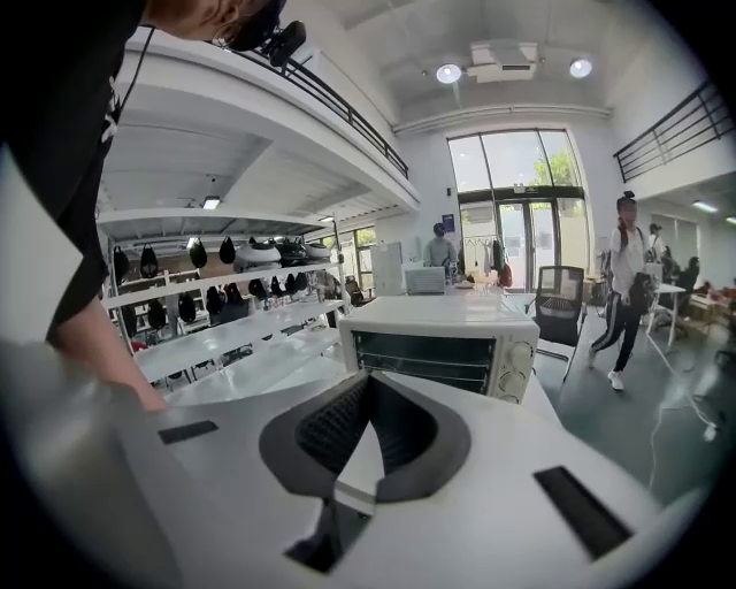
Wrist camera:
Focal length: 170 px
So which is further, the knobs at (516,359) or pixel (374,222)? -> Pixel (374,222)
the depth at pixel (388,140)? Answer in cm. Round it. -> Approx. 388 cm
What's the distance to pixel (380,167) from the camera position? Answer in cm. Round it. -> Approx. 261 cm
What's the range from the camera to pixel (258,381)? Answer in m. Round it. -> Approx. 1.18 m
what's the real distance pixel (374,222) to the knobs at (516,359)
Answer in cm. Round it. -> Approx. 557 cm
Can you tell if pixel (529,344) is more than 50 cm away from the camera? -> Nope
